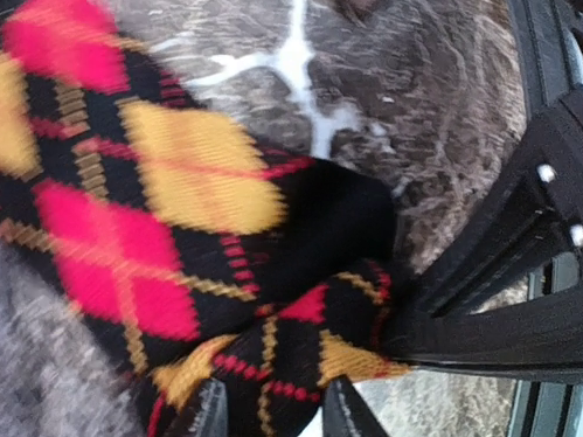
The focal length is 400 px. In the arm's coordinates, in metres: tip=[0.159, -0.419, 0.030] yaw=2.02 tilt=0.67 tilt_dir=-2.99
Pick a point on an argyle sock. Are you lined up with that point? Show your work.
Argyle sock: pixel (205, 247)
Spot straight below the gripper: (272, 395)
Offset right in the image ≈ -0.016 m
Offset up in the image ≈ 0.040 m
Image right, in the arm's axes = (cos(yaw), sin(yaw)) = (cos(2.02), sin(2.02)) = (-0.434, 0.901)
Image up, in the arm's axes = (-sin(yaw), cos(yaw)) = (-0.901, -0.434)
Move = offset right × image right + offset up × image up = -0.016 × (-0.434, 0.901) + 0.040 × (-0.901, -0.434) = (-0.029, -0.032) m
Goal = tip + move = (0.159, -0.419) + (-0.029, -0.032) = (0.130, -0.451) m
Distance to move = √((-0.029)² + (-0.032)²) = 0.043 m
Lined up (within 0.02 m)? 0.043 ≥ 0.02, so no
